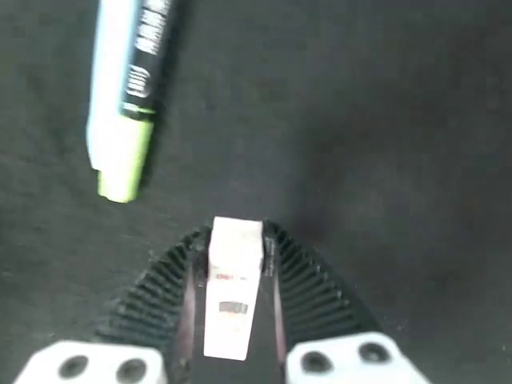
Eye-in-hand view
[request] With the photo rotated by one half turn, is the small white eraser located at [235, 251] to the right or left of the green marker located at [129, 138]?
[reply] left
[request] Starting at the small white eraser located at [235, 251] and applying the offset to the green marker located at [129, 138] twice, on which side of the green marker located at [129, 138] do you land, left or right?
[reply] left
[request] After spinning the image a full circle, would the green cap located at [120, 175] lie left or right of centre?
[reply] left
